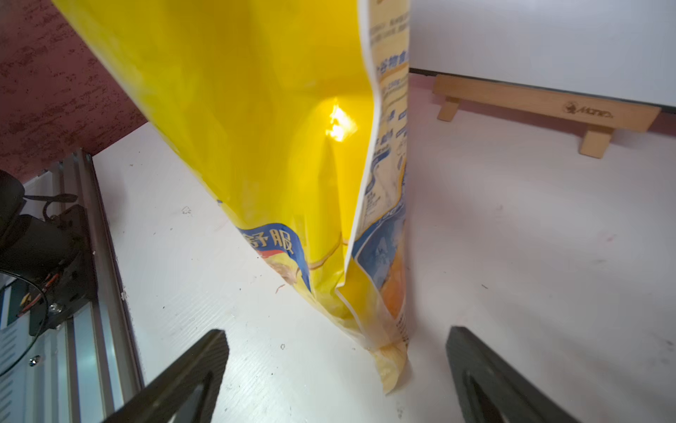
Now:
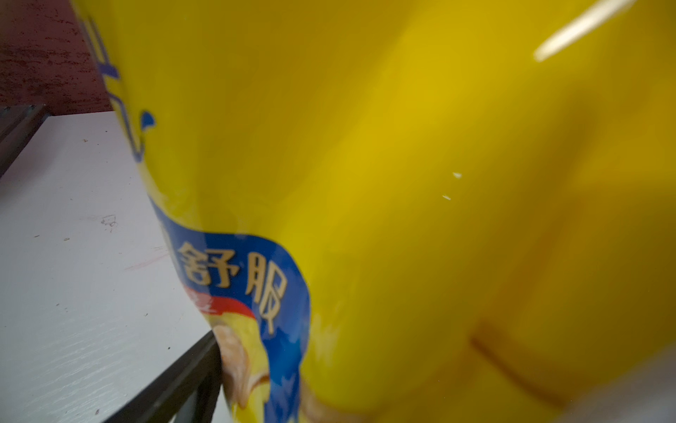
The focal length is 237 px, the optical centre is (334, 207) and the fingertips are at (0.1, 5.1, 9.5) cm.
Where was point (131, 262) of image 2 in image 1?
[214, 227]
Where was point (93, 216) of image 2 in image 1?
[176, 211]
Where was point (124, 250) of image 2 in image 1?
[206, 223]
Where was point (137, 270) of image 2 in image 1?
[220, 230]
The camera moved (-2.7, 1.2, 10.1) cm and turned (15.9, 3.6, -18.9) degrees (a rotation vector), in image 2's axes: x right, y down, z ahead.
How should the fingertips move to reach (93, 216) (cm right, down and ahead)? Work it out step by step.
Match in image 1: (176, 211)
Lens distortion: small
With the camera's turn undone = (176, 211) rotated by (-15.9, -3.6, 18.9) degrees = (148, 221)
Parallax in x = 148 − 93 = 55 px
Pixels from centre = 148 − 334 = -186 px
Depth = (focal length × move right − pixels from centre × move ahead) / parallax = (237 × (-2.7) − (-186) × 10.1) / 55 = (-639.9 − (-1878.6)) / 55 = 1238.7 / 55 = 22.5 cm
Right of the camera = (x − centre x) × depth / focal length = (93 − 334) × 22.5 / 237 = -22.9 cm
Down from the camera = (y − centre y) × depth / focal length = (216 − 207) × 22.5 / 237 = 0.9 cm
From the fingertips = (right, down, depth) − fingertips = (-22.9, 0.9, 22.5) − (0.1, 5.1, 9.5) = (-23.0, -4.2, 13.0) cm
Between the fingers? no
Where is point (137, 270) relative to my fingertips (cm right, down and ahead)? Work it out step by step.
Match in image 1: (220, 230)
Lens distortion: small, but non-square pixels can throw off triangulation
Depth ≈ 18.4 cm
Right of the camera ≈ -15.3 cm
Down from the camera ≈ 4.5 cm
From the fingertips = (right, down, depth) − fingertips = (-15.3, 4.5, 18.4) − (0.1, 5.1, 9.5) = (-15.4, -0.6, 8.9) cm
Between the fingers? no
